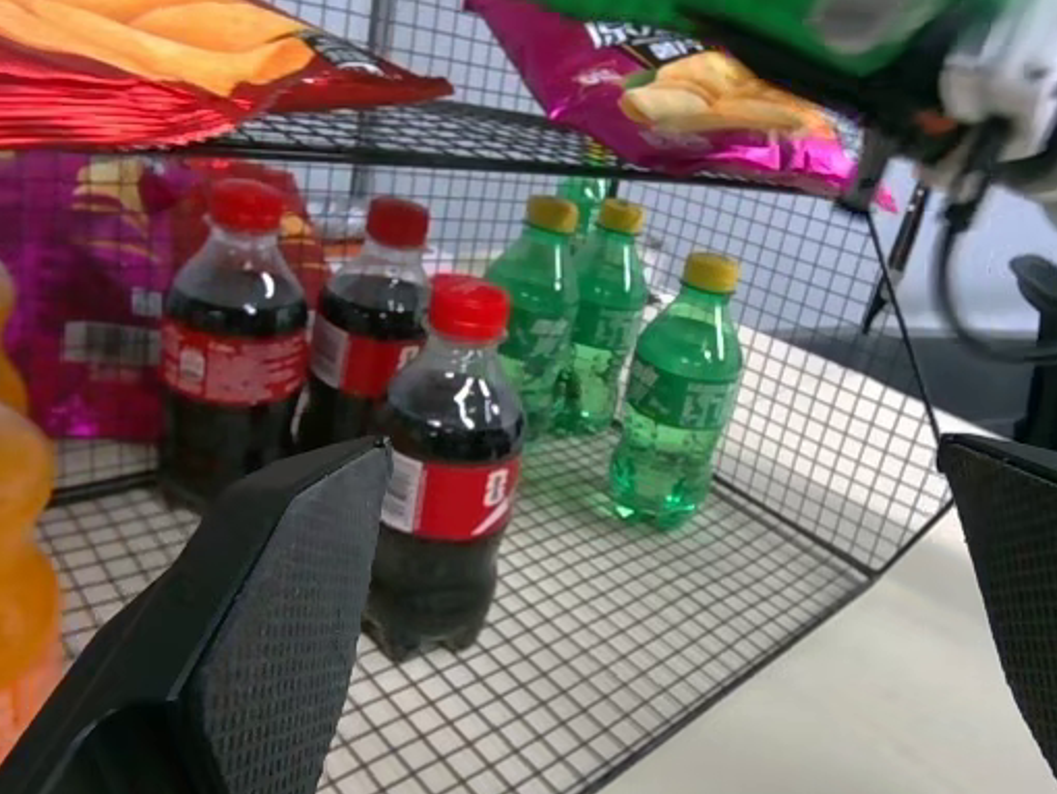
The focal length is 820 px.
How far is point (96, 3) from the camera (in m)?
0.178
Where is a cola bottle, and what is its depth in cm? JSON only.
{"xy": [452, 417], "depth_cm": 30.0}
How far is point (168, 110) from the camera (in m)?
0.156
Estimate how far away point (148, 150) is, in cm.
16.1
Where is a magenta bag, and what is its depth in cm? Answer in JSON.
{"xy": [581, 67], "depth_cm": 36.9}
